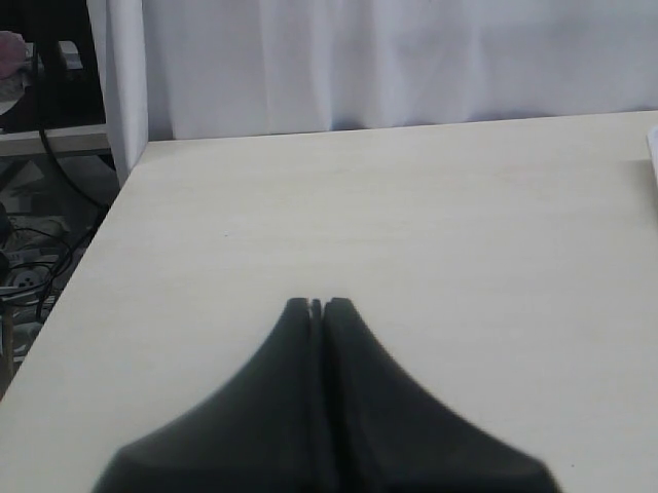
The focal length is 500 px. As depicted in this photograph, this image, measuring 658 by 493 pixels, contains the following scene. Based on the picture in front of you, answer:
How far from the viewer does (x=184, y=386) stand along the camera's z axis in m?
0.337

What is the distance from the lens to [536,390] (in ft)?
1.056

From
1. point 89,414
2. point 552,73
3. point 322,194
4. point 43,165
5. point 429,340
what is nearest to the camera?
point 89,414

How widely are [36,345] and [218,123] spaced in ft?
1.223

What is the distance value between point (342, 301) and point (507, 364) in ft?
0.398

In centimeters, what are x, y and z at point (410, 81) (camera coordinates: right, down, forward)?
(10.9, -18.4, 65.8)

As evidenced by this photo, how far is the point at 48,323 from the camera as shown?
39.3 cm

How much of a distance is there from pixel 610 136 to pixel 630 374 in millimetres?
396

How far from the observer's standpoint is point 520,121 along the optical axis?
67.9 centimetres

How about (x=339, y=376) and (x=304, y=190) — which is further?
(x=304, y=190)

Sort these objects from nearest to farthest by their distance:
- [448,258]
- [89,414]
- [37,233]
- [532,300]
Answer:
[89,414] → [532,300] → [448,258] → [37,233]

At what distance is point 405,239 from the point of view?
463mm

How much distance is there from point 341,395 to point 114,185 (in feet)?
2.614

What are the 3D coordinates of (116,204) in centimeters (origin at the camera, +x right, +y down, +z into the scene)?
(-22.3, -2.0, 54.1)

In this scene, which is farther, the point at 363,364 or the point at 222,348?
the point at 222,348

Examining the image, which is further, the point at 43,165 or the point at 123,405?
the point at 43,165

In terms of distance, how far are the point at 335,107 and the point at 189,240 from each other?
0.960ft

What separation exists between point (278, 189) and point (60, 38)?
41.6 centimetres

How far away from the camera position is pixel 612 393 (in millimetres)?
318

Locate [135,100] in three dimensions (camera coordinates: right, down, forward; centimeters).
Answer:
(-23.1, -14.8, 61.3)

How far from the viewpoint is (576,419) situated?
0.304m

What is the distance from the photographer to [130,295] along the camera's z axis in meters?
0.416

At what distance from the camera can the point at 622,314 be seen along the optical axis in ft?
1.226
